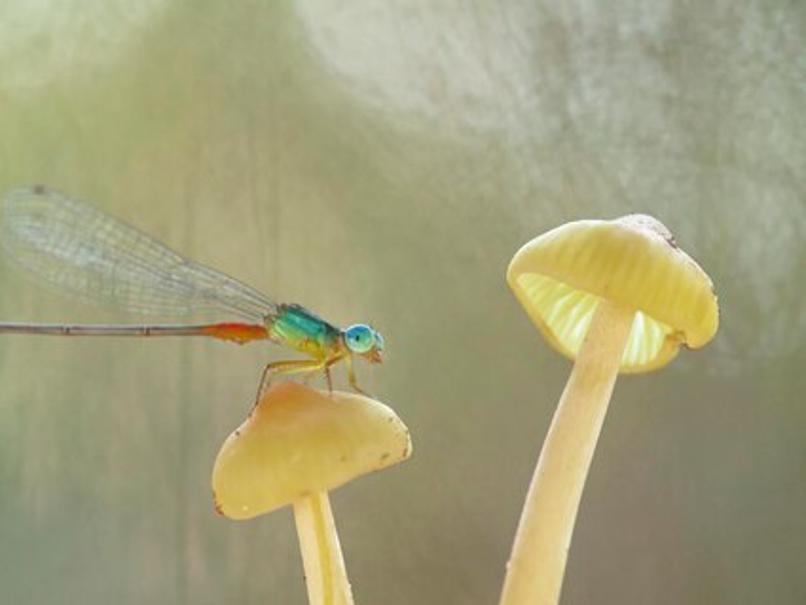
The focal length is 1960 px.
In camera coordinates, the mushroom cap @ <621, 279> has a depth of 11.5cm.
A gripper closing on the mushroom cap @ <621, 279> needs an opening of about 1.3cm.
